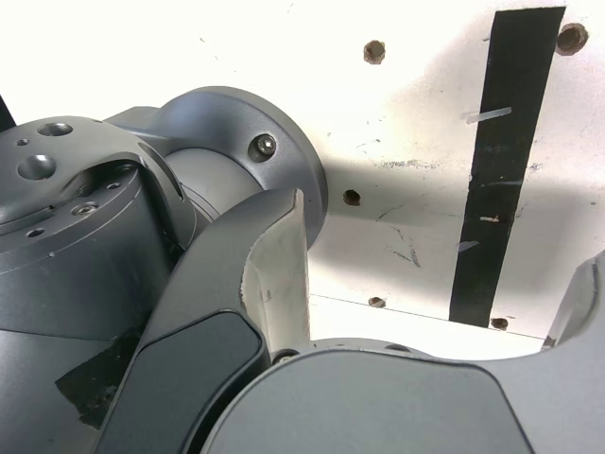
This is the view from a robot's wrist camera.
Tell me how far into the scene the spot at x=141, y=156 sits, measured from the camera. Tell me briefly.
10.7 centimetres or so.
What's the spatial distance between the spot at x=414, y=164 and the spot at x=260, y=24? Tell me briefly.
Somewhere around 8.8 centimetres.
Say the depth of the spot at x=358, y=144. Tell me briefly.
It's roughly 16.6 centimetres from the lens.
